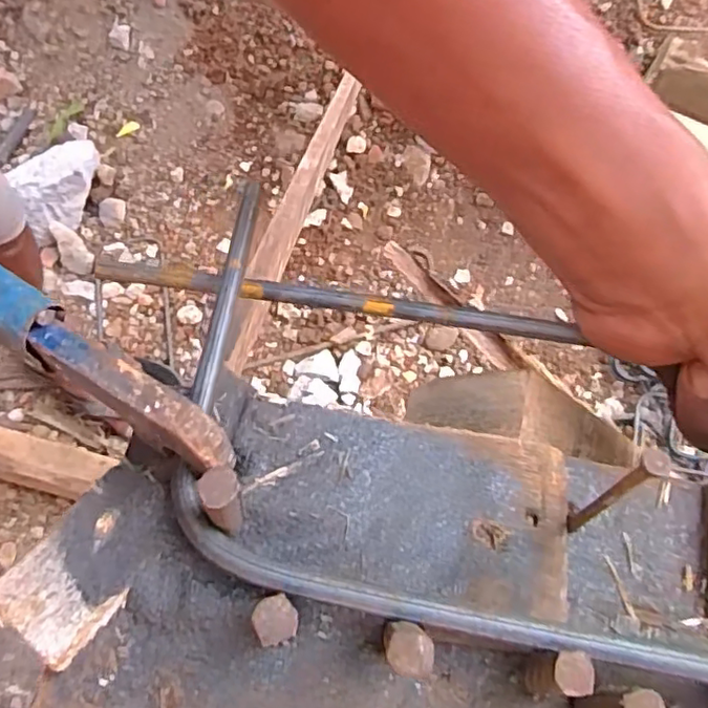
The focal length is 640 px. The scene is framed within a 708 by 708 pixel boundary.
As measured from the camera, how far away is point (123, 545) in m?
0.19

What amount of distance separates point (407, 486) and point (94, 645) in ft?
0.33

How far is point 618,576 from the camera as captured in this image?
19.4 cm

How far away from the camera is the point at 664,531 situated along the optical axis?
201 mm

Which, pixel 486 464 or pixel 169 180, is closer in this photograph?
pixel 486 464

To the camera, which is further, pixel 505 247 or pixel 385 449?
pixel 505 247

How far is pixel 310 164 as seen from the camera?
1.910ft

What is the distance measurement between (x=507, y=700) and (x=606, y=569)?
0.161 feet

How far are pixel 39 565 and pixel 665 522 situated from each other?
189mm

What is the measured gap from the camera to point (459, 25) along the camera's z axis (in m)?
0.18

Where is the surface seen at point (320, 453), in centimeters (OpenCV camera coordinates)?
(-1.1, 3.1, 20.1)

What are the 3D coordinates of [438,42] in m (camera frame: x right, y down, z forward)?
(0.025, -0.091, 0.184)

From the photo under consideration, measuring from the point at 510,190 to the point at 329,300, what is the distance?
0.08 m

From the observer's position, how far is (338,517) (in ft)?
0.63

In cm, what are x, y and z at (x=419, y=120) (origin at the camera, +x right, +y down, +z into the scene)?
(2.1, -7.6, 20.6)

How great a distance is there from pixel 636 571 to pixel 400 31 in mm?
176

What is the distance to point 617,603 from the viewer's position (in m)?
0.19

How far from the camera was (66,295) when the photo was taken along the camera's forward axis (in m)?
1.03

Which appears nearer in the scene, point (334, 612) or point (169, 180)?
point (334, 612)

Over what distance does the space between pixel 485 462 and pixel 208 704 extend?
10.5 cm

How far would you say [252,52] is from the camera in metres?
1.04
